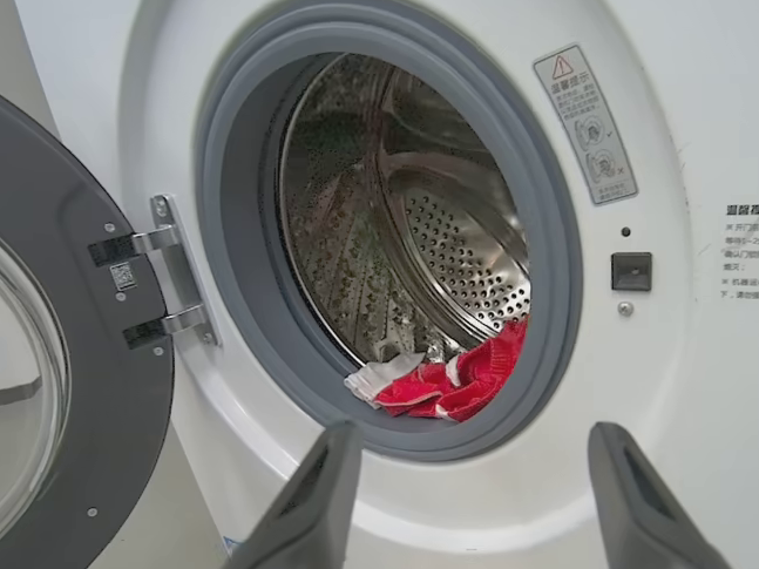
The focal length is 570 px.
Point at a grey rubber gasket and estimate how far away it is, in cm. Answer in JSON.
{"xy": [319, 25], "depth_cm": 35.1}
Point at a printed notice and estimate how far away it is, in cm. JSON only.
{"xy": [757, 230], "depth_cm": 27.1}
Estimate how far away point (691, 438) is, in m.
0.33
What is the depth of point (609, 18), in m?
0.27
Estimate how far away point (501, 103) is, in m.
0.32
